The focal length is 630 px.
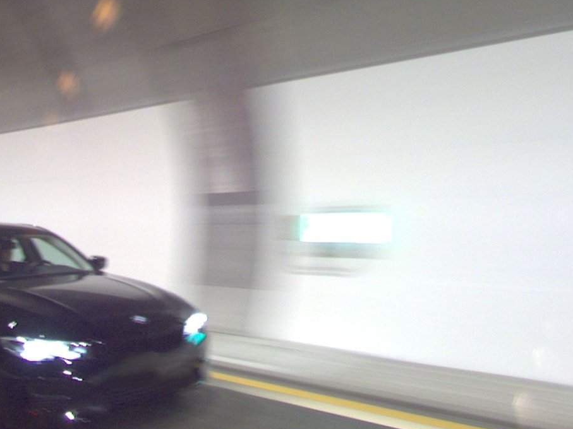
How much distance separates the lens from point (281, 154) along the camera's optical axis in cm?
764

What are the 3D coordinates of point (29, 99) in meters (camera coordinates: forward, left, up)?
(10.20, 4.31, 1.87)

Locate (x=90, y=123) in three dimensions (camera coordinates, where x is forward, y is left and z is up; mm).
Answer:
(9555, 3041, 1366)

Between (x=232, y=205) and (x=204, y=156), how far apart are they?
0.76 metres

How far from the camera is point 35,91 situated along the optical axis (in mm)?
10012

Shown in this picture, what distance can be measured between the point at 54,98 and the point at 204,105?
3175mm

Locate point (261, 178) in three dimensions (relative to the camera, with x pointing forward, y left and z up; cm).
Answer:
(788, 31, 44)

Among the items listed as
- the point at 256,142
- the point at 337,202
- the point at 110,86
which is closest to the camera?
the point at 337,202

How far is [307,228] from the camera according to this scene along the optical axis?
7463 mm

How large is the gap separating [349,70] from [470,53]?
1285 millimetres

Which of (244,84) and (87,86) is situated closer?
(244,84)

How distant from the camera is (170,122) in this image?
28.2ft

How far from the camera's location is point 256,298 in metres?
7.79

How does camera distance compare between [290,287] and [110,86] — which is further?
[110,86]

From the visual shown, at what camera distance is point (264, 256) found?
25.6 feet

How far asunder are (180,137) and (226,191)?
41.1 inches

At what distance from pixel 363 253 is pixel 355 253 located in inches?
6.1

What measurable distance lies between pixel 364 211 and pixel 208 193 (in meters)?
2.35

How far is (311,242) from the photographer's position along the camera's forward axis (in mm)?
7452

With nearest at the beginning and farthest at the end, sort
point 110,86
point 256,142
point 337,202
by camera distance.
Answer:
point 337,202, point 256,142, point 110,86

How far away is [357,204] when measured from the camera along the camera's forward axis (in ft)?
23.2

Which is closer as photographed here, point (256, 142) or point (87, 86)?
point (256, 142)

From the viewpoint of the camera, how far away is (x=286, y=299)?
7489 mm
